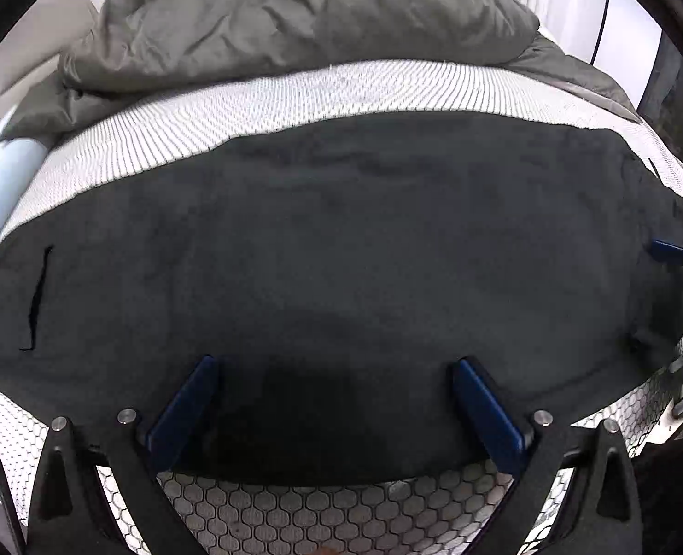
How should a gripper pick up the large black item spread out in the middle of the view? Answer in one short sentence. Pinch an edge or a fold of it and lift gently so it doesn't snag.
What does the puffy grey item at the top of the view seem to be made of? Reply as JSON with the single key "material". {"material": "fabric"}
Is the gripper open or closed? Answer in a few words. It is open.
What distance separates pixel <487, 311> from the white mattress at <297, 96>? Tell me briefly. ~342 mm
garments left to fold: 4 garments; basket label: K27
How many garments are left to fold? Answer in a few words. 4 garments
